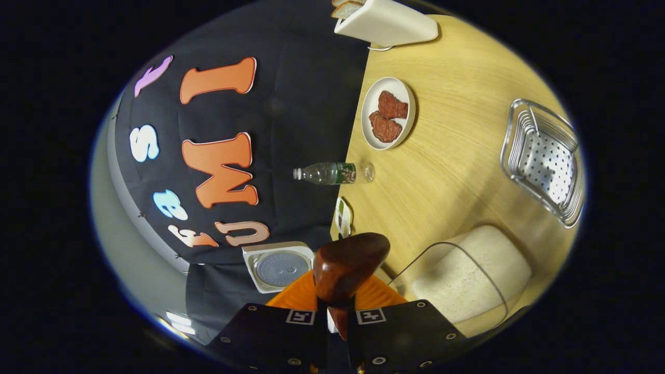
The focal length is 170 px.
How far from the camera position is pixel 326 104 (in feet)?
1.63

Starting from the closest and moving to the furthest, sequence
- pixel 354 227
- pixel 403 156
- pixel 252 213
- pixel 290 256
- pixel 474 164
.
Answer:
pixel 474 164
pixel 403 156
pixel 290 256
pixel 354 227
pixel 252 213

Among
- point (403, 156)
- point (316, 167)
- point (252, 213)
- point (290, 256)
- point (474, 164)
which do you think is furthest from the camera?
point (252, 213)

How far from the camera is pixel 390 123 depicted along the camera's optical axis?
0.33 m

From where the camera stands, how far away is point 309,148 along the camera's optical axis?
1.963 feet

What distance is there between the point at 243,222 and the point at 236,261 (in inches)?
18.75

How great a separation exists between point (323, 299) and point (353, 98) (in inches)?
24.09

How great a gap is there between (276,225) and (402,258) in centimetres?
67.2

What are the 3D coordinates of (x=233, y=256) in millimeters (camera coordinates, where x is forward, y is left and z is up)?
(907, 689, -508)

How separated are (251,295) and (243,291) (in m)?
0.07

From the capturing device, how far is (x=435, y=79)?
0.19 metres

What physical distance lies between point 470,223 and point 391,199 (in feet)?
0.73

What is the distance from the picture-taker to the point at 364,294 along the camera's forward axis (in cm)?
8.9

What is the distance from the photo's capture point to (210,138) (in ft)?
1.48

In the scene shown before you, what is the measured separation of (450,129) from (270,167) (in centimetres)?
59.3

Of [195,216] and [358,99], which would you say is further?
[195,216]

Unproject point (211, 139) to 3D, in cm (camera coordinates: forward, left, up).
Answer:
(45.4, 44.1, 21.1)

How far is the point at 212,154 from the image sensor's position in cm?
49.1

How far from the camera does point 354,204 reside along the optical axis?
625 millimetres

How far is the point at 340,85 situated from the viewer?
458 millimetres

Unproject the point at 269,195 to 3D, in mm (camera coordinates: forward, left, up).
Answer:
(696, 281, -22)

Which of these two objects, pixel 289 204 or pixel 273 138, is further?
pixel 289 204

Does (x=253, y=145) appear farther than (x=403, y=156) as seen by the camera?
Yes
